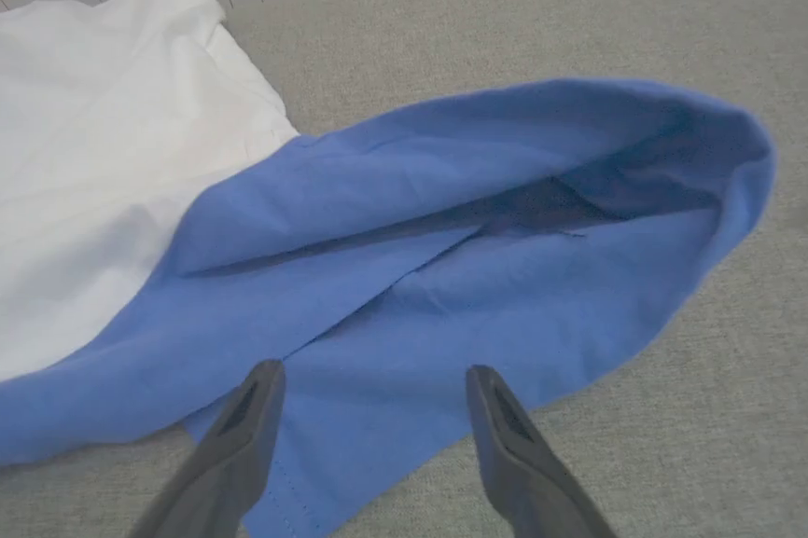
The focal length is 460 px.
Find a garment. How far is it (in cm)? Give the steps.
Location: (495, 228)
Edge pixels: (206, 189), (369, 499)
Size in the image = sqrt((369 - 206)^2 + (499 - 189)^2) = 350 px
True size: about 11.7 cm
Depth = focal length * true size / size in the image = 460 * 11.7 / 350 = 15.4 cm
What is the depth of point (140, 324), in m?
0.168
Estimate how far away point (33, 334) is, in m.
0.169
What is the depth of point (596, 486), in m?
0.143
